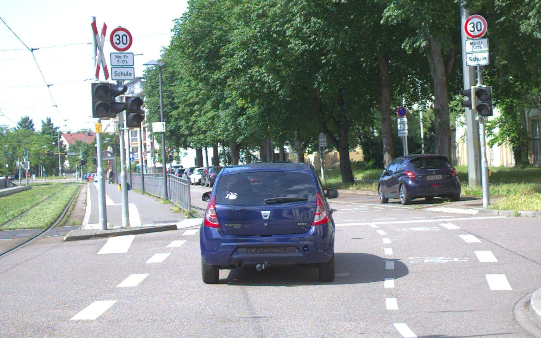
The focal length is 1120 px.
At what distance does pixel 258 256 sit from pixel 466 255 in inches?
191

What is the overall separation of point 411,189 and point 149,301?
20921 millimetres

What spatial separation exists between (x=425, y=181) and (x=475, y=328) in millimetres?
21633

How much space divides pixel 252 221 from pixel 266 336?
3.64m

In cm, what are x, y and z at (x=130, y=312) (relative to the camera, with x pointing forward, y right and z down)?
(1166, -146, 149)

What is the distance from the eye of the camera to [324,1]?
121 ft

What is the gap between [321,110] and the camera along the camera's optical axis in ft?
186

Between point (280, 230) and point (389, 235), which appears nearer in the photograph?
point (280, 230)

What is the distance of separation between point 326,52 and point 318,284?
3433cm

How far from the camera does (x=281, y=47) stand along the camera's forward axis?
4130 centimetres

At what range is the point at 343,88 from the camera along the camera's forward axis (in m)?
49.8

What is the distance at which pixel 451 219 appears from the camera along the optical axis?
24558 millimetres

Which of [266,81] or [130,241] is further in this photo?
[266,81]

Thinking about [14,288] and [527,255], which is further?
[527,255]

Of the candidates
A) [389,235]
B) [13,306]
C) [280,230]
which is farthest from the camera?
[389,235]

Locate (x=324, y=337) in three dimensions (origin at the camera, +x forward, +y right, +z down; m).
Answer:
(9.98, 0.48, 1.49)

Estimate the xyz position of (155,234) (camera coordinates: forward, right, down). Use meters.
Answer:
(23.28, -2.40, 1.36)

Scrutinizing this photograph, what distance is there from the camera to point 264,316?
1121cm

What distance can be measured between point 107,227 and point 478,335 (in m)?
17.5

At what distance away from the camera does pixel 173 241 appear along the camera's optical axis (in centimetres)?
2135

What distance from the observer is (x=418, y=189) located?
3206cm

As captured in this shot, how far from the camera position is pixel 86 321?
36.0ft

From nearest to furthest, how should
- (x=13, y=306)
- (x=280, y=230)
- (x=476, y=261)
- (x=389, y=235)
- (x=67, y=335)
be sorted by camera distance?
(x=67, y=335) < (x=13, y=306) < (x=280, y=230) < (x=476, y=261) < (x=389, y=235)
